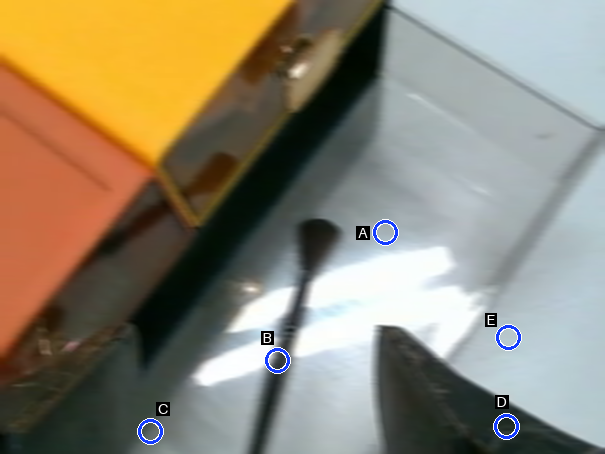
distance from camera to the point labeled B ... 44 centimetres
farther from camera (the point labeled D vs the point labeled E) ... the point labeled E
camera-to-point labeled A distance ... 47 centimetres
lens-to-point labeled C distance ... 43 centimetres
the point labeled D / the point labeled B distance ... 36 centimetres
